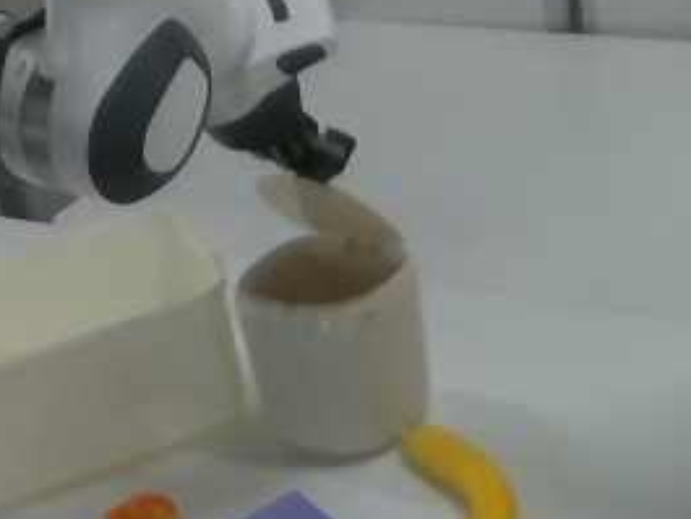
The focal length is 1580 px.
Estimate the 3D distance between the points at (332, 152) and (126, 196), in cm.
22.0
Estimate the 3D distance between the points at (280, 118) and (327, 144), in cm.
5.1
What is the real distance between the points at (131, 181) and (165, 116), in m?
0.044
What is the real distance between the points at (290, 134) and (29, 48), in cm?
22.4
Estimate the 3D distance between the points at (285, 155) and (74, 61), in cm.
25.3
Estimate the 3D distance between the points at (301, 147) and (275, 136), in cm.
3.5
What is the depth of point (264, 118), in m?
1.080
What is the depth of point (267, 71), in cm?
103.2
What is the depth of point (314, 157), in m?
1.185
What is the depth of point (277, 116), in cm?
108.8
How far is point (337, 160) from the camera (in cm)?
113.4
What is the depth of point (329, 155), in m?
1.137
